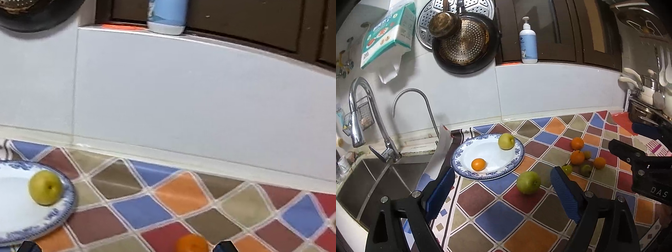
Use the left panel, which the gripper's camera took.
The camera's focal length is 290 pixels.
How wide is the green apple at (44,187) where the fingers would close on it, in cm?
4.9
